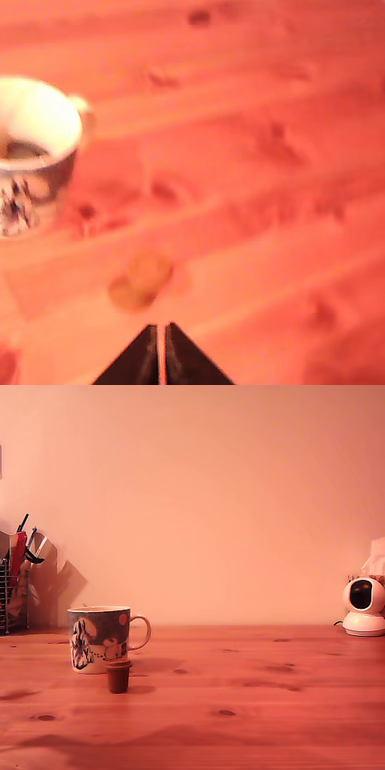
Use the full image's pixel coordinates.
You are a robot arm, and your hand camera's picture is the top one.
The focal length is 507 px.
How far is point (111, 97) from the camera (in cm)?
47.6
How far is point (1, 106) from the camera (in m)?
0.349
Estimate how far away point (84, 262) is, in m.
0.357
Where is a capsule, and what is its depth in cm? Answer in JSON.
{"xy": [143, 276], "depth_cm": 31.9}
